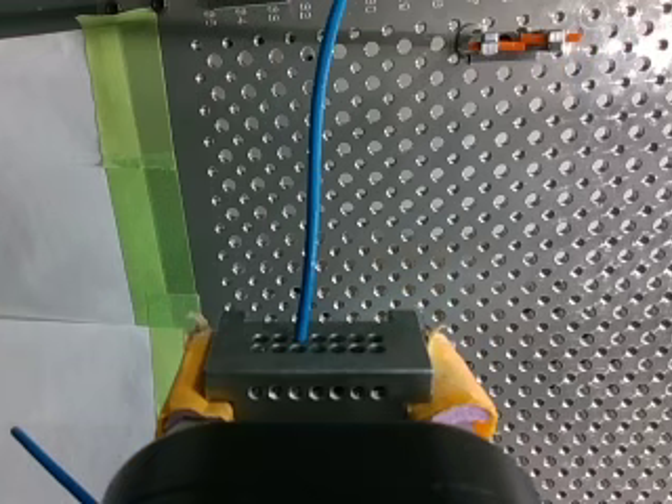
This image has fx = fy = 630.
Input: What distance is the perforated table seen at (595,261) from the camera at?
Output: approximately 43.1cm
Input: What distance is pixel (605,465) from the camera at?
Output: approximately 47.8cm
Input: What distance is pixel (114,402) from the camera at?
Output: approximately 49.3cm
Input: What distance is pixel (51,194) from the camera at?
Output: approximately 44.1cm
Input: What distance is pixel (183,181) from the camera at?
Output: approximately 43.1cm
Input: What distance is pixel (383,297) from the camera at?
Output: approximately 44.8cm
